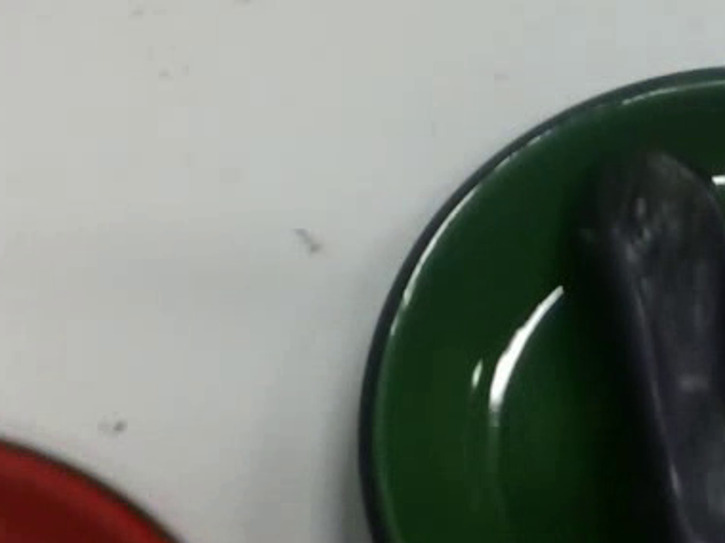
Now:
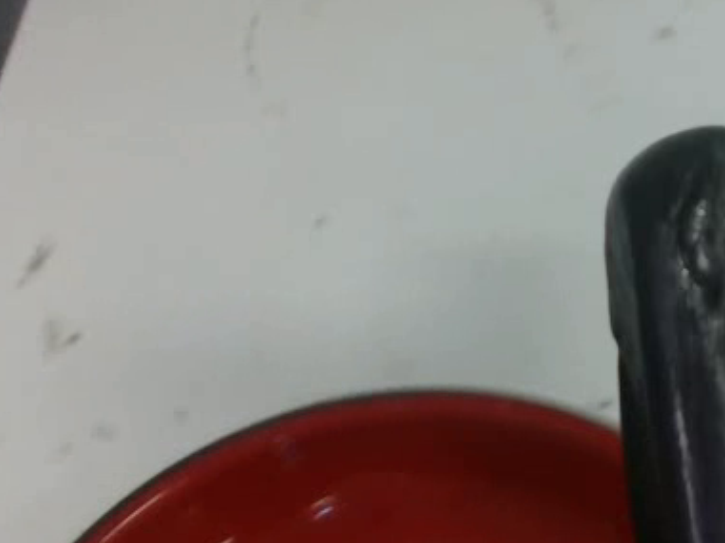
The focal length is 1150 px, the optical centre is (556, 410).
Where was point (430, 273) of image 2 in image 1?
out of view
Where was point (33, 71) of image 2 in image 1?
out of view
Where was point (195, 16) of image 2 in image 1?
out of view
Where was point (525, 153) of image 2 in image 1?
[58, 142]
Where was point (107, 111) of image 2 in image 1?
out of view
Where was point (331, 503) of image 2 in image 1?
out of view
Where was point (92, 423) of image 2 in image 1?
out of view
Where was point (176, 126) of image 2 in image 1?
out of view
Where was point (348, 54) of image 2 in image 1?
out of view
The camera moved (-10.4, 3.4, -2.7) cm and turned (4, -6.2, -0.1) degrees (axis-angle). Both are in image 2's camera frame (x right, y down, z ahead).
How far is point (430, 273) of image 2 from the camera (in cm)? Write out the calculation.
In image 1: out of view, so can't triangulate
Estimated depth: about 39.4 cm
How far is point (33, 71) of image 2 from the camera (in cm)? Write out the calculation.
In image 1: out of view, so can't triangulate
Estimated depth: about 45.7 cm
